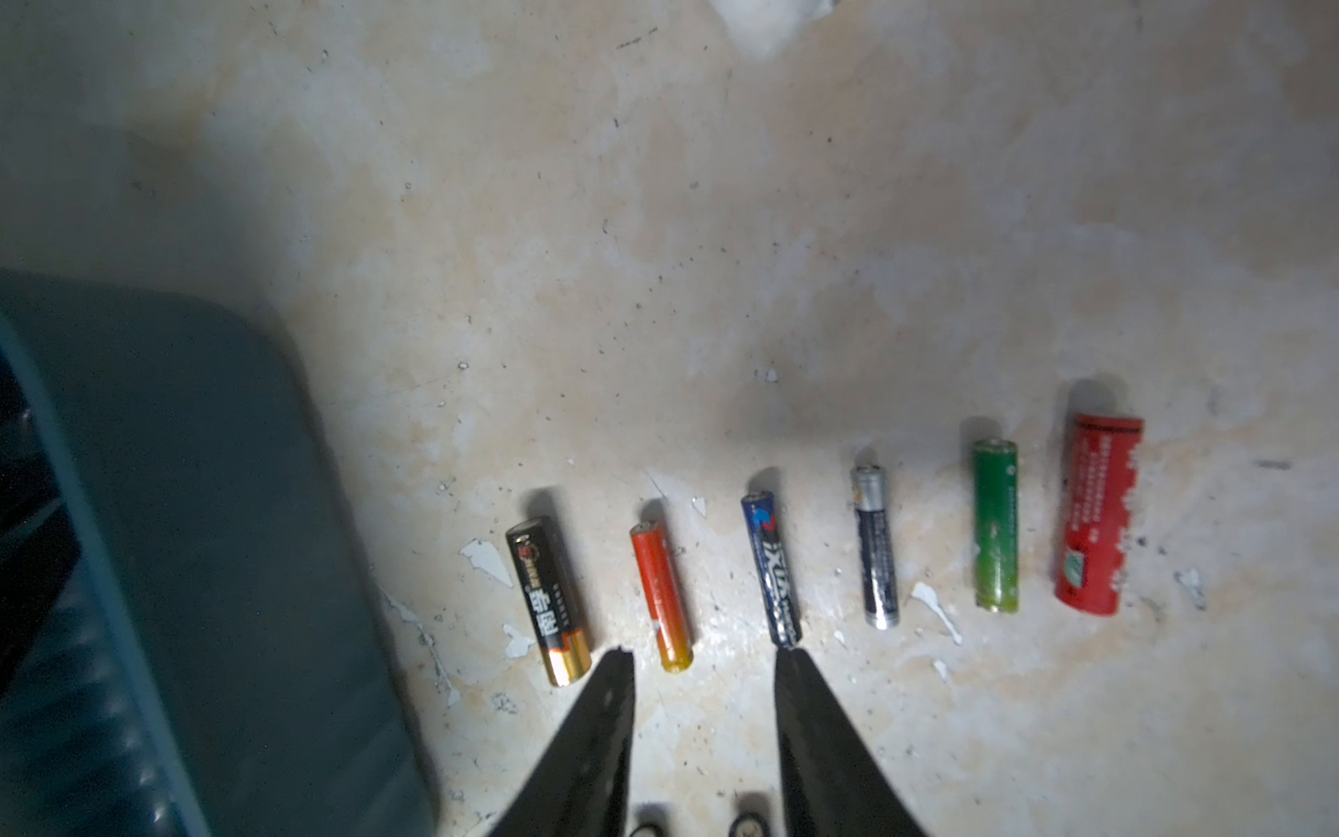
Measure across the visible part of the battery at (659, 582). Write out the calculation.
Actual size ≈ 4.4 cm
Opposite edges: (645, 522), (681, 671)
Apparent size = √((681 - 645)² + (671 - 522)²) = 153 px
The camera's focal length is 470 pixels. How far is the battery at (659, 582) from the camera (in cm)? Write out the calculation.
Distance from the camera = focal length × actual size / apparent size = 470 × 4.4 / 153 = 13.5 cm
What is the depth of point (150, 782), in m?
0.109
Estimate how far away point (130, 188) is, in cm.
17.0
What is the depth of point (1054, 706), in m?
0.136
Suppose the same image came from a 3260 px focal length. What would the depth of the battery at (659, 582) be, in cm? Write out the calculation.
Distance from the camera = focal length × actual size / apparent size = 3260 × 4.4 / 153 = 93.8 cm
